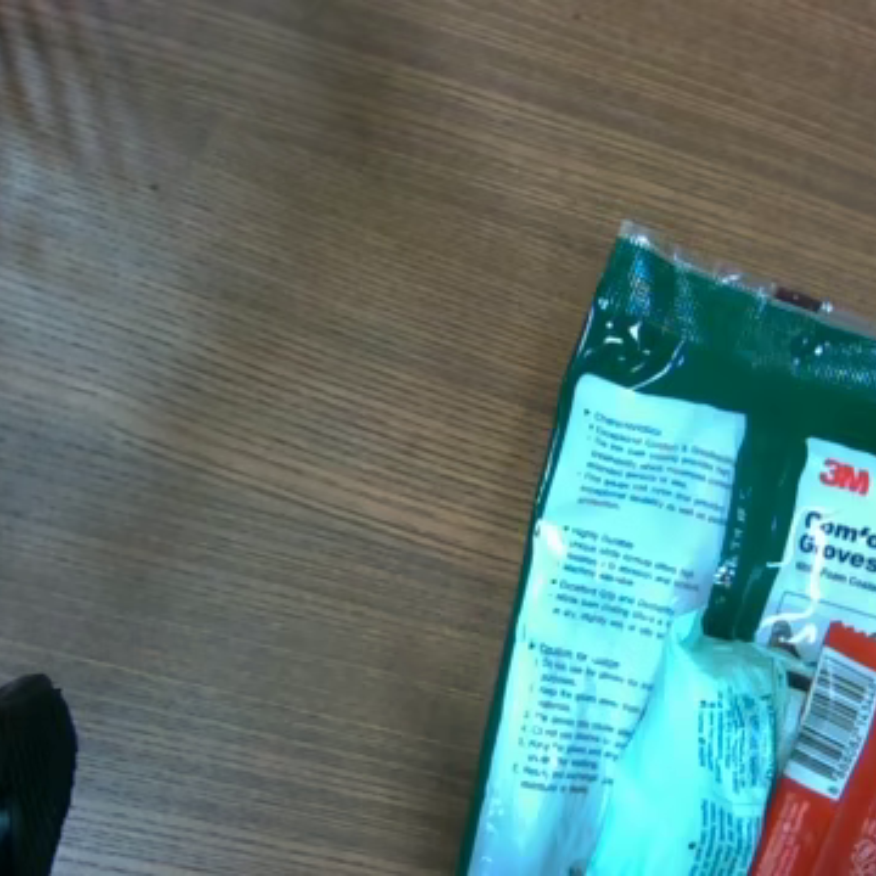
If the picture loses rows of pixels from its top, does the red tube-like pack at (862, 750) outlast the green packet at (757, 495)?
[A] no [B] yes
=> B
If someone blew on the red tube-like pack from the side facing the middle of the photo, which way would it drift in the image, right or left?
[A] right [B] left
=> A
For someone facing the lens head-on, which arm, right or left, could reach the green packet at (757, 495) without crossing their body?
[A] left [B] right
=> A
